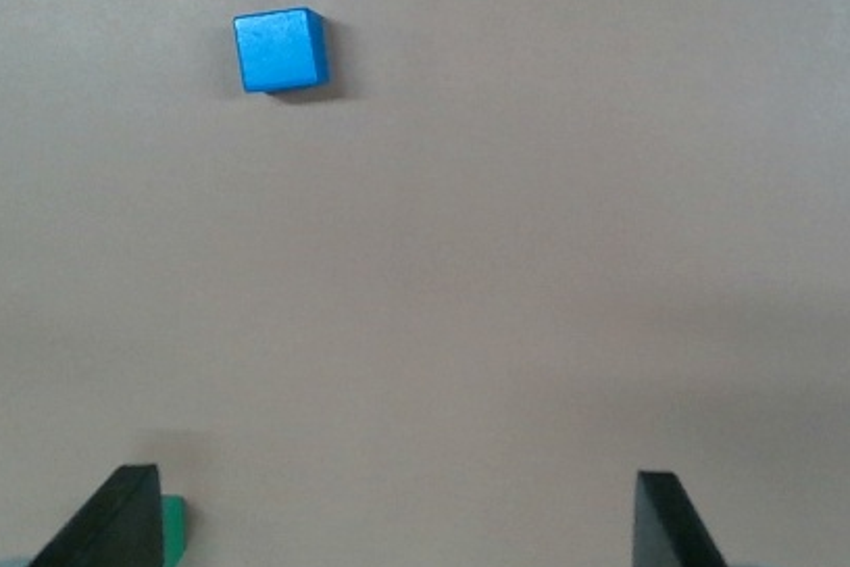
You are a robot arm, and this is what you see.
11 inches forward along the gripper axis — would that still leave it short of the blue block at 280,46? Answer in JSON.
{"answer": true}
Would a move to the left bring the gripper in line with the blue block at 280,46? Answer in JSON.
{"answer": true}
